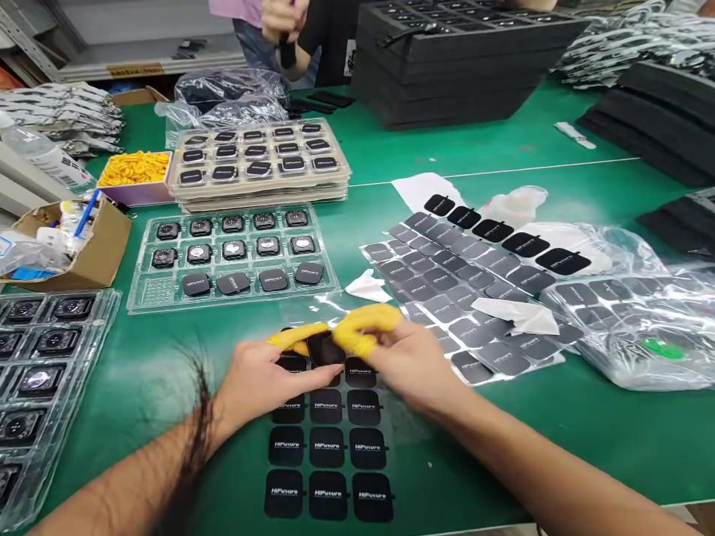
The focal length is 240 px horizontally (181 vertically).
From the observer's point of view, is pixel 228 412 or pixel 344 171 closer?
pixel 228 412

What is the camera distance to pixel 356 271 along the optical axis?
36.7cm

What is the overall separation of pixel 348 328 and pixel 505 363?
21.8 cm

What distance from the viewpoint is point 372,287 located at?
356mm

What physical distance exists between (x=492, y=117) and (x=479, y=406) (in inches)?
31.55

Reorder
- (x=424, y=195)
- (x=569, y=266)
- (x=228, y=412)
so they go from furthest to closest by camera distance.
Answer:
1. (x=424, y=195)
2. (x=569, y=266)
3. (x=228, y=412)

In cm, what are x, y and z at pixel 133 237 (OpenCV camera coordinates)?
(-39.1, -7.4, 33.6)

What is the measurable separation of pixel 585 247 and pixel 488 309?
0.211 metres

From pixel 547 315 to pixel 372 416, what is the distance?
10.38 inches

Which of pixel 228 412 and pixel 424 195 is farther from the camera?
pixel 424 195

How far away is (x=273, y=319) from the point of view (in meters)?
0.307

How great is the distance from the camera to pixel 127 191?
0.339 m

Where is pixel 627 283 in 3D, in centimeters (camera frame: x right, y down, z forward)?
(35.2, 2.9, 42.2)

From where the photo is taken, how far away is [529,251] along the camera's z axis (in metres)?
0.395

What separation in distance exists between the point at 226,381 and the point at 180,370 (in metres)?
0.104

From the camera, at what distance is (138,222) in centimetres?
35.5

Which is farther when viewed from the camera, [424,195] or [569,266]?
[424,195]

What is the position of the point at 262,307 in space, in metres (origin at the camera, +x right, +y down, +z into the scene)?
(-0.134, 0.074, 0.311)

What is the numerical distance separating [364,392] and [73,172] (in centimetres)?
66.1

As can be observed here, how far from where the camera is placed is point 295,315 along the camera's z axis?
31.7 centimetres

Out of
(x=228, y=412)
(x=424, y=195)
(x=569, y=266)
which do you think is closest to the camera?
(x=228, y=412)

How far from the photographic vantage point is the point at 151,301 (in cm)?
28.3

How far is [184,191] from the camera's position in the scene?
0.334 metres
